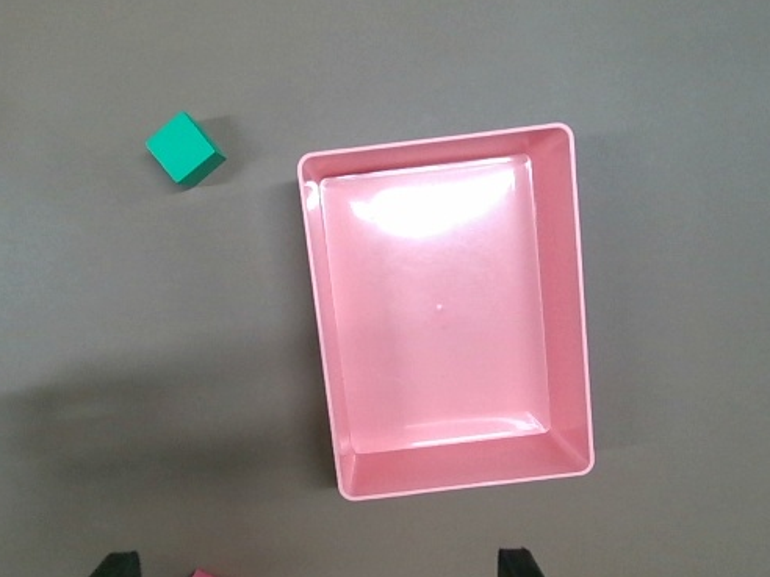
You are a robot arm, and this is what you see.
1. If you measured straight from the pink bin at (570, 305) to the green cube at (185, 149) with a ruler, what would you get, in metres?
About 0.391 metres apart.
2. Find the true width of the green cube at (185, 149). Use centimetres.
That'd be about 5.2 centimetres.
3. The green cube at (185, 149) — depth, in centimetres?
About 56.9 centimetres from the camera.
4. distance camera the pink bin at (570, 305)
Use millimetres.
About 566 millimetres.
